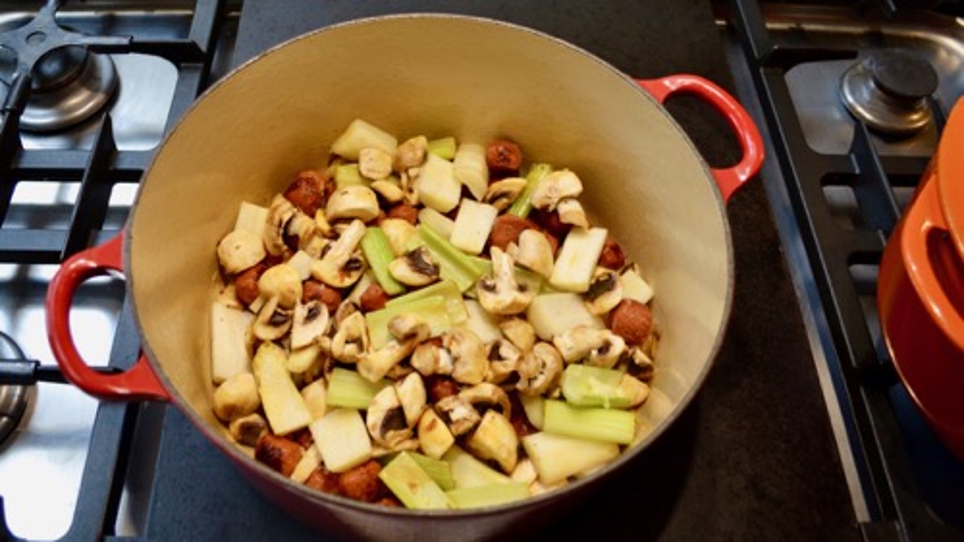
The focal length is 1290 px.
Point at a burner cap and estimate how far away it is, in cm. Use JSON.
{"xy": [68, 89], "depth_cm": 72.6}
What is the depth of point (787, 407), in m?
0.641
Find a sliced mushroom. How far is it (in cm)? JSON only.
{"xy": [590, 346], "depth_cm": 61.2}
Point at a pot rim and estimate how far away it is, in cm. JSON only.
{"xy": [384, 510], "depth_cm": 50.4}
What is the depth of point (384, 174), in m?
0.672
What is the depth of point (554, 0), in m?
0.779
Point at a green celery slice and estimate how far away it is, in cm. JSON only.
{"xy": [417, 307], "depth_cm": 62.6}
